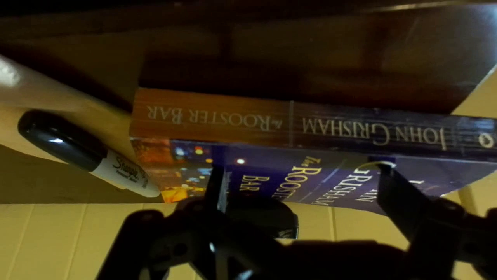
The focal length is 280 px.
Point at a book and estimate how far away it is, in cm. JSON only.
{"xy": [299, 152], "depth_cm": 13.7}
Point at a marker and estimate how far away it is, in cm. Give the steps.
Location: (61, 138)
Endpoints: (83, 169), (99, 139)
Size in pixels = sqrt((99 - 83)**2 + (169 - 139)**2) = 34 px
Actual size ~ 2.1 cm
Depth = focal length * actual size / size in pixels = 280 * 2.1 / 34 = 17.3 cm
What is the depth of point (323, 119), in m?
0.14
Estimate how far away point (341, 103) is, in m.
0.15
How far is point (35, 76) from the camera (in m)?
0.12
